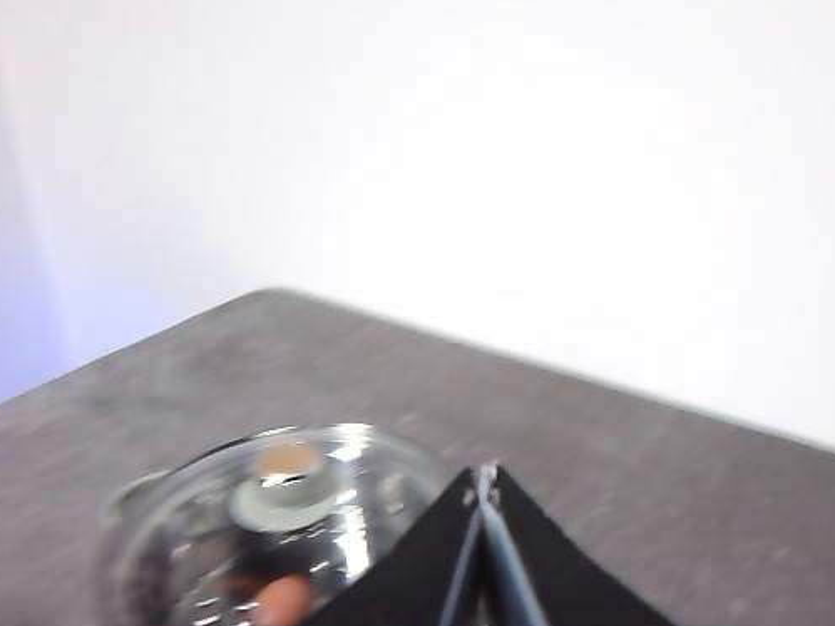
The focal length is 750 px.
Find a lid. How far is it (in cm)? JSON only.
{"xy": [362, 484], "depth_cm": 57.0}
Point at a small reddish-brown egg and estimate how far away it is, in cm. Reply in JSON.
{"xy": [281, 600], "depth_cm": 50.6}
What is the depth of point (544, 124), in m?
0.838
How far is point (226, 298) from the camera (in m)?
1.261
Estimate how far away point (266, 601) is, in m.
0.508
